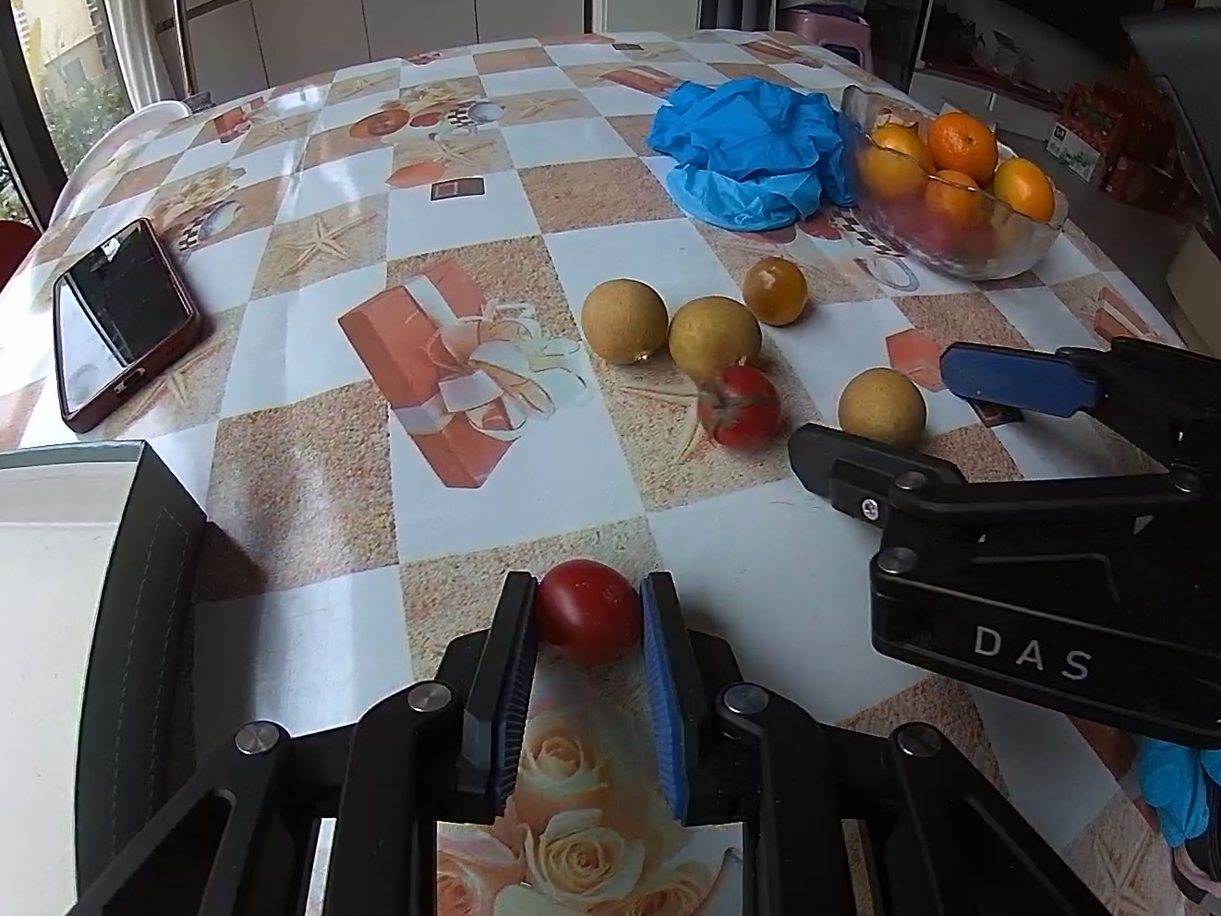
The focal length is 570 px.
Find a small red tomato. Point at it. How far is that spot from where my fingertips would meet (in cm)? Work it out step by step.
Where the fingertips would meet: pixel (589, 592), depth ≈ 13.1 cm
Small red tomato: pixel (585, 621), depth ≈ 10.9 cm
Ahead = object depth − fingertip depth = 10.9 − 13.1 = -2.2 cm
Right of the fingertips ≈ -0.1 cm
Down from the fingertips ≈ 0.0 cm
Straight-line distance = √(ahead² + right² + down²) = √((-2.2)² + (-0.1)² + 0.0²) = 2.2 cm
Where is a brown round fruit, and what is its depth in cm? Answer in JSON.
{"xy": [881, 405], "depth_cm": 14.1}
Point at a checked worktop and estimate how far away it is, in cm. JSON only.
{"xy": [306, 495], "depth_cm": 14.7}
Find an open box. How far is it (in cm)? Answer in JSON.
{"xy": [149, 551], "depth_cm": 10.6}
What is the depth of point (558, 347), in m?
0.181
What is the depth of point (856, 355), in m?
0.182
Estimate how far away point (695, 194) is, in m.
0.229
